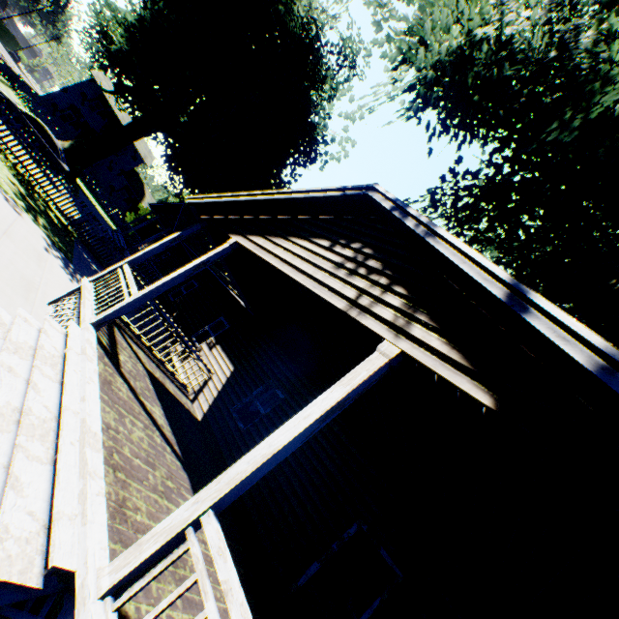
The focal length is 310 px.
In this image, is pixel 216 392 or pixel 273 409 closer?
pixel 273 409

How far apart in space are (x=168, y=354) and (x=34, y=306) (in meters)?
6.54

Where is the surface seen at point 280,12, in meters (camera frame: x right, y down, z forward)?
(-2.33, -23.51, 24.47)

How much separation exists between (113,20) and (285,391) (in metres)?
37.0

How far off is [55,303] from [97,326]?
8.84 ft

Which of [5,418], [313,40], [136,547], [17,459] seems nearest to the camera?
[136,547]

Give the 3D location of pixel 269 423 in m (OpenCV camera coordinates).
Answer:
(-1.19, 3.36, 9.15)

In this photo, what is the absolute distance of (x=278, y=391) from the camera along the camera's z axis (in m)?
9.94

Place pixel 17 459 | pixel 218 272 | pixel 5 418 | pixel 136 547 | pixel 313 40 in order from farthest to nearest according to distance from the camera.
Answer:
pixel 313 40
pixel 218 272
pixel 5 418
pixel 17 459
pixel 136 547

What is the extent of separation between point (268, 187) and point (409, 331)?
33.3 metres

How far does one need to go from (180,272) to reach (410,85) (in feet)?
21.4

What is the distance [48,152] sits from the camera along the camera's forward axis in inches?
715

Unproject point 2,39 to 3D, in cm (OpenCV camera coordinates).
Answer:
(-7125, -6272, 7181)

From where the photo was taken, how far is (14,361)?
13.9 ft

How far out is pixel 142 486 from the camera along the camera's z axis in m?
4.34

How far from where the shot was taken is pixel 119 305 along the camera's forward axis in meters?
6.45

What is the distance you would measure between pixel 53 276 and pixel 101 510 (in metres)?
8.91

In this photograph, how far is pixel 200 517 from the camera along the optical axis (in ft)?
9.11

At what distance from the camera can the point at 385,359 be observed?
341 cm

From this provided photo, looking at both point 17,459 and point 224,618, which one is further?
point 224,618

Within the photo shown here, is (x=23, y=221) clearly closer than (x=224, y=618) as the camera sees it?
No

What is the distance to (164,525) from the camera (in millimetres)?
2770

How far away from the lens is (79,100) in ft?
125
